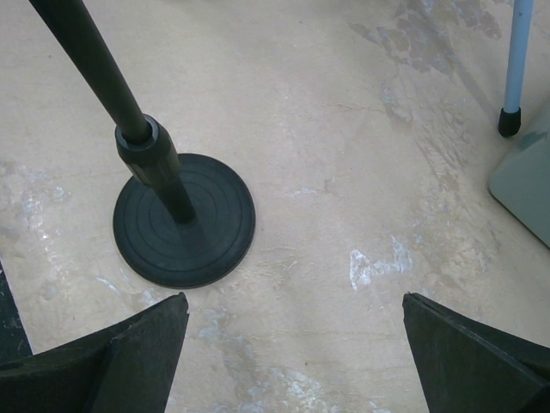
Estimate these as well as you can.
Pixel (394, 188) sits 13.1 inches from the camera.
Pixel (270, 23) sits deeper in the scene than pixel (223, 372), by 3.7 inches.
The ribbed round-base mic holder located at (183, 225) lies at roughly 11.5 inches from the camera.
